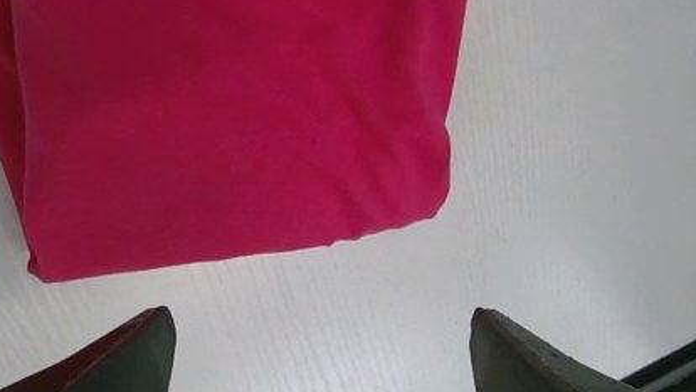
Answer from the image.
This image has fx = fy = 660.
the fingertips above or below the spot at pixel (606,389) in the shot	Above
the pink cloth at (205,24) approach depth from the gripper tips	11.5 cm
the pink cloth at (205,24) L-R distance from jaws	Left by 4.0 cm
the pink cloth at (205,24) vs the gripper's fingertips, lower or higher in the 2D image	Higher
